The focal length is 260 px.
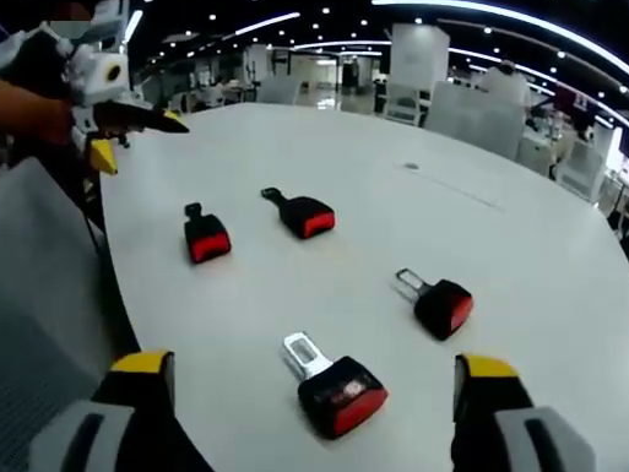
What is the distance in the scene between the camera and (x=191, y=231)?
0.287 meters

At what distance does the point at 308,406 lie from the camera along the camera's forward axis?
145 millimetres

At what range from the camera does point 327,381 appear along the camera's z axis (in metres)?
0.151

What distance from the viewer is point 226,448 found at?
124 mm

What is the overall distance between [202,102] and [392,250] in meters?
5.150

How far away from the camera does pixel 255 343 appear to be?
0.659 feet

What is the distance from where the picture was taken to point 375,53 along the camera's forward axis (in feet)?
15.877

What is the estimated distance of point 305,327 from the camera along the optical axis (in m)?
0.218

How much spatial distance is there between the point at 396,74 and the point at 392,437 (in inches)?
206.76

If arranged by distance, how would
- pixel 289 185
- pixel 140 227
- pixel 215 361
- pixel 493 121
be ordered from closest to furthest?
pixel 215 361 < pixel 140 227 < pixel 289 185 < pixel 493 121

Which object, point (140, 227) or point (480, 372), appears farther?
point (140, 227)

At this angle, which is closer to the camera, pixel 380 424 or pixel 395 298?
pixel 380 424

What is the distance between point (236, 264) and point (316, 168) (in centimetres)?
31.9

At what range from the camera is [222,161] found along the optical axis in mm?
579

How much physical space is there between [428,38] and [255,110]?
13.939 feet

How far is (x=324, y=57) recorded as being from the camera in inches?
207.14

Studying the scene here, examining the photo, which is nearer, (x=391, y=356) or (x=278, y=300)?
(x=391, y=356)

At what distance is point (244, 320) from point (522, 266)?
386mm

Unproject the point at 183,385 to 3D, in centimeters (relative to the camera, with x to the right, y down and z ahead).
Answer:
(-10.3, 11.8, 16.0)

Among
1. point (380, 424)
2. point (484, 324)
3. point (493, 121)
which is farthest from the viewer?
point (493, 121)

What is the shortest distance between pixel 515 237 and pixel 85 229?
28.03 inches

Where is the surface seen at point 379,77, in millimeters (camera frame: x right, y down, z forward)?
(1547, -3696, 5107)

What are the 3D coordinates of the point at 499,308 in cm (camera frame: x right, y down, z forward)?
(21.3, 8.0, 23.3)
